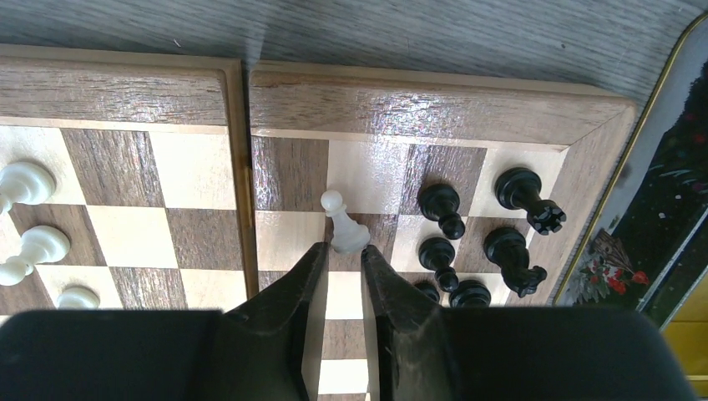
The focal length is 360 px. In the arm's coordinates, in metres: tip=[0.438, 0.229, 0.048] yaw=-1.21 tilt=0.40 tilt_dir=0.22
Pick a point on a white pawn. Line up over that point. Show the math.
White pawn: pixel (352, 237)
Where the gripper would land: (342, 248)
Offset right in the picture ~ 0.004 m
Offset up in the picture ~ 0.005 m
Picture right, in the arm's axes = (cos(yaw), sin(yaw)) = (cos(-1.21), sin(-1.21)) = (0.353, -0.936)
Picture up, in the arm's axes = (-sin(yaw), cos(yaw)) = (0.936, 0.353)
Move = offset right * picture right + offset up * picture up = 0.004 * (0.353, -0.936) + 0.005 * (0.936, 0.353) = (0.006, -0.002) m
New position = tip + move = (0.438, 0.229) + (0.006, -0.002) = (0.444, 0.227) m
Length of the move = sqrt(0.006**2 + (-0.002)**2) = 0.006 m
Lined up to begin with (within 0.02 m)? 0.006 < 0.02, so yes
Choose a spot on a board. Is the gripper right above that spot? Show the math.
Board: pixel (370, 133)
Where the gripper would land: (342, 248)
Offset right in the picture ~ 0.010 m
Offset up in the picture ~ 0.047 m
Picture right, in the arm's axes = (cos(yaw), sin(yaw)) = (cos(-1.21), sin(-1.21)) = (0.353, -0.936)
Picture up, in the arm's axes = (-sin(yaw), cos(yaw)) = (0.936, 0.353)
Move = offset right * picture right + offset up * picture up = 0.010 * (0.353, -0.936) + 0.047 * (0.936, 0.353) = (0.048, 0.007) m
New position = tip + move = (0.438, 0.229) + (0.048, 0.007) = (0.486, 0.236) m
Length of the move = sqrt(0.048**2 + 0.007**2) = 0.049 m
Lined up (within 0.02 m)? 0.049 >= 0.02, so no
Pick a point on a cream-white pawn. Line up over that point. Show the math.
Cream-white pawn: pixel (27, 185)
Where the gripper would land: (342, 248)
Offset right in the picture ~ -0.109 m
Offset up in the picture ~ 0.034 m
Picture right, in the arm's axes = (cos(yaw), sin(yaw)) = (cos(-1.21), sin(-1.21)) = (0.353, -0.936)
Picture up, in the arm's axes = (-sin(yaw), cos(yaw)) = (0.936, 0.353)
Move = offset right * picture right + offset up * picture up = -0.109 * (0.353, -0.936) + 0.034 * (0.936, 0.353) = (-0.007, 0.114) m
New position = tip + move = (0.438, 0.229) + (-0.007, 0.114) = (0.431, 0.343) m
Length of the move = sqrt((-0.007)**2 + 0.114**2) = 0.114 m
Lined up to begin with (within 0.02 m)? 0.114 >= 0.02, so no
